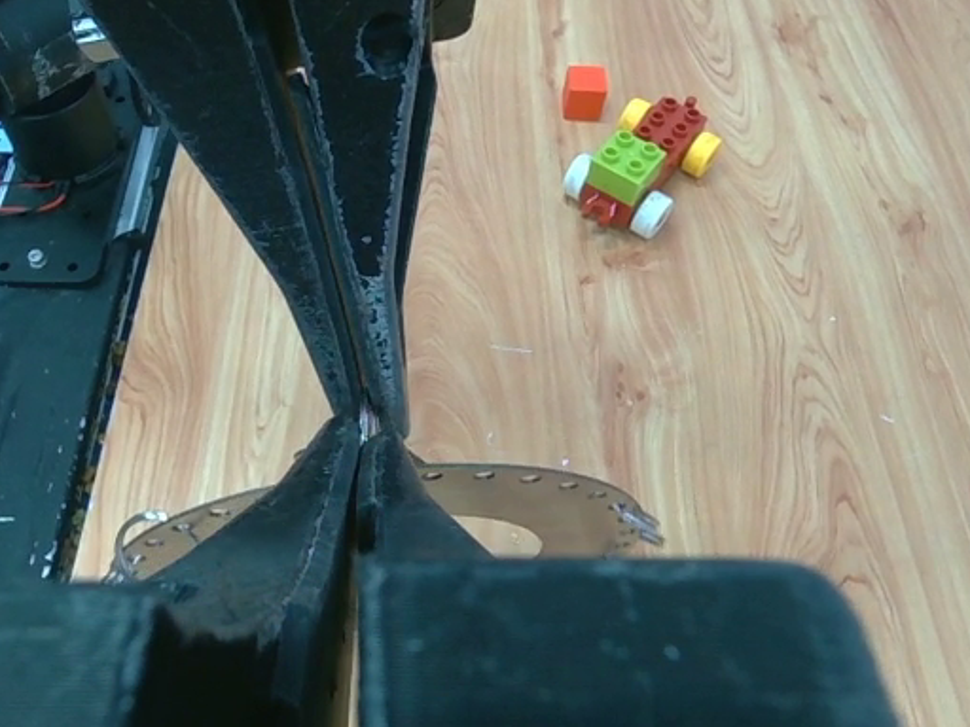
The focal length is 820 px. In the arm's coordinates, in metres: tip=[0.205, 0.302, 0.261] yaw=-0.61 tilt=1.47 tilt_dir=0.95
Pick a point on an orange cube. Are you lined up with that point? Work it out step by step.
Orange cube: at (584, 93)
Where the gripper would land if it went straight down: (362, 697)
Offset right in the image ≈ 0.136 m
Offset up in the image ≈ 0.361 m
Image right, in the arm's axes = (cos(yaw), sin(yaw)) = (cos(-0.61), sin(-0.61)) = (0.820, -0.573)
Image up, in the arm's axes = (-sin(yaw), cos(yaw)) = (0.573, 0.820)
Move = offset right * image right + offset up * image up = 0.136 * (0.820, -0.573) + 0.361 * (0.573, 0.820) = (0.318, 0.218) m
Target = tip + move = (0.205, 0.302) + (0.318, 0.218) = (0.523, 0.520) m
Length of the move = sqrt(0.318^2 + 0.218^2) = 0.386 m
Lined up (within 0.02 m)? 0.386 >= 0.02, so no
